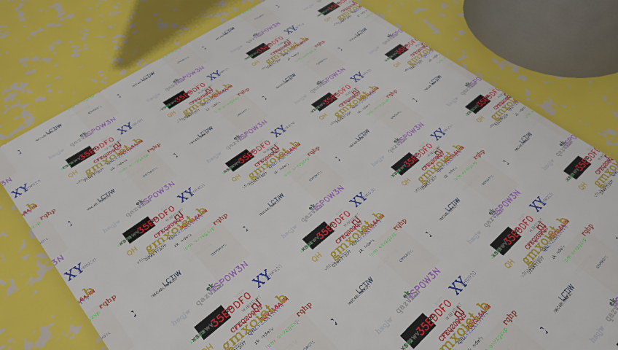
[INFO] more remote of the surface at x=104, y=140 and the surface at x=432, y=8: surface at x=432, y=8
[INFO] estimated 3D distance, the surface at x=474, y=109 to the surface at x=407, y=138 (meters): 0.039
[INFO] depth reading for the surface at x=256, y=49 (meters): 0.271
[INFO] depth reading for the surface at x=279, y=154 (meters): 0.227
